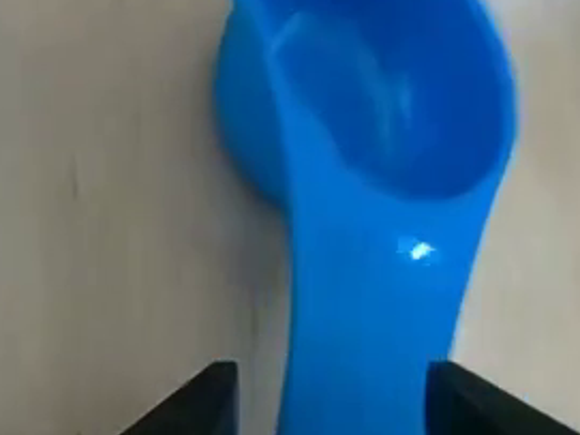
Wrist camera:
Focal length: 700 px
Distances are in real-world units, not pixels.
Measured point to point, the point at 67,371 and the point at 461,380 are 6.8 centimetres apart.
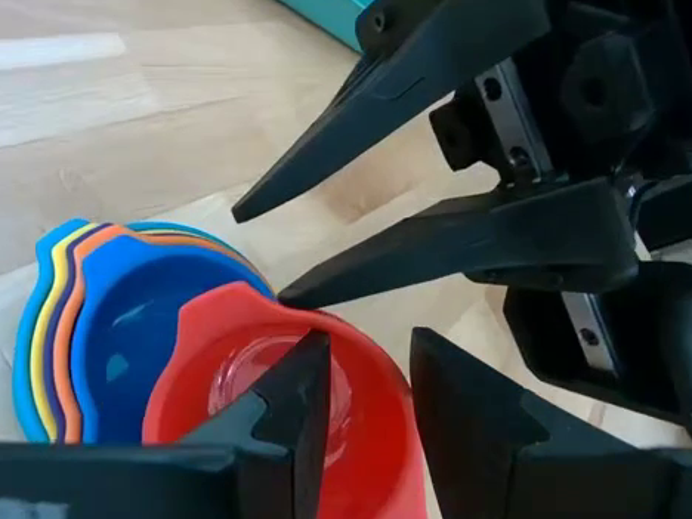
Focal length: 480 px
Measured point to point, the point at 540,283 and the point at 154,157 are 17.6 centimetres apart.
